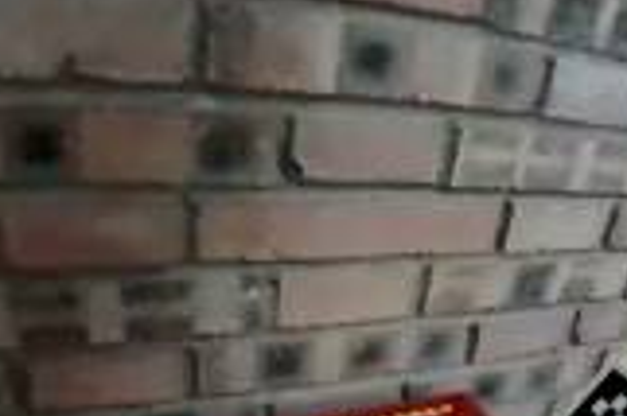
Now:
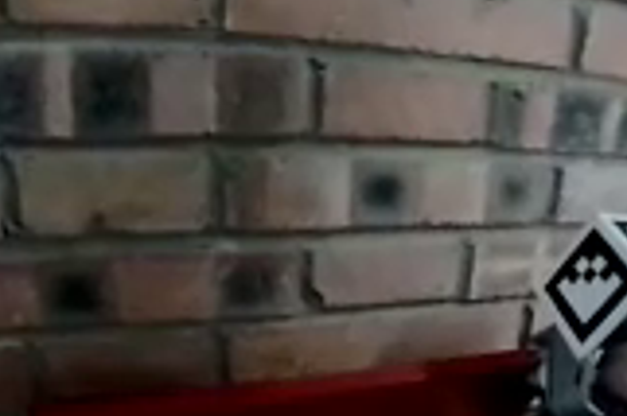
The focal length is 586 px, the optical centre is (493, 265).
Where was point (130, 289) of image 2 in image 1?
[97, 143]
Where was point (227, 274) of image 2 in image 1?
[203, 134]
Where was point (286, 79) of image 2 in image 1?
out of view
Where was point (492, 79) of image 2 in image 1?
out of view
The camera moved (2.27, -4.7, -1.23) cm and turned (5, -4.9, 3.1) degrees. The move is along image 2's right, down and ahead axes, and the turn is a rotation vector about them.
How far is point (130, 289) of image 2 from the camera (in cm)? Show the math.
Same point in image 1: (97, 143)
Lens distortion: too large to triangulate
Depth by eye ≈ 33.7 cm
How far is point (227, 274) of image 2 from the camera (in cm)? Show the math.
Same point in image 1: (203, 134)
Lens distortion: too large to triangulate
Depth by eye ≈ 36.4 cm
